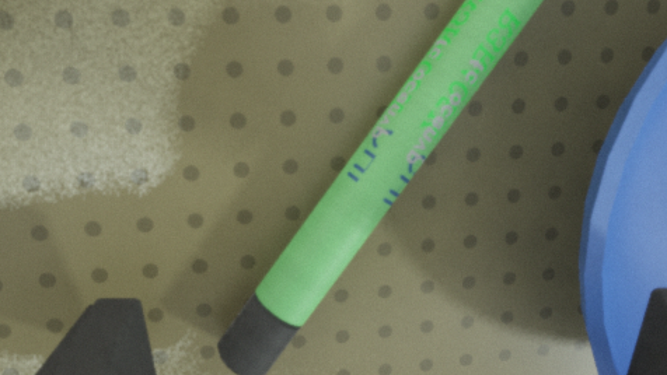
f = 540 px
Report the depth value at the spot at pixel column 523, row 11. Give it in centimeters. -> 8.9 cm.
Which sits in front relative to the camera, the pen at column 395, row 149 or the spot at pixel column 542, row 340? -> The pen at column 395, row 149.
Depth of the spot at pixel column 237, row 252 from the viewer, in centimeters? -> 10.0 cm.
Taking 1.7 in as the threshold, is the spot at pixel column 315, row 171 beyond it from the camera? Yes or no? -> Yes.
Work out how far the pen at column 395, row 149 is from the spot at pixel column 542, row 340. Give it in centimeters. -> 5.9 cm.
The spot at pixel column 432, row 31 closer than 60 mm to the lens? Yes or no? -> No.
